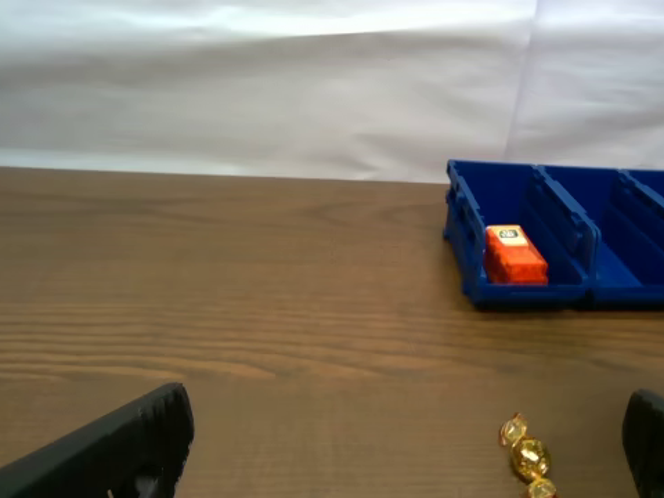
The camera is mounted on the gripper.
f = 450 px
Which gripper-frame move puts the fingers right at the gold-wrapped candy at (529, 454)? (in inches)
2.8 inches right, 6.0 inches down and 4.6 inches forward.

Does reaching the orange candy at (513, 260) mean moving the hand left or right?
Right.

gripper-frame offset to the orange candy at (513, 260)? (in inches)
3.2 inches right, 4.2 inches down and 11.0 inches forward.

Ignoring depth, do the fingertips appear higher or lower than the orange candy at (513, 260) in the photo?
Lower.

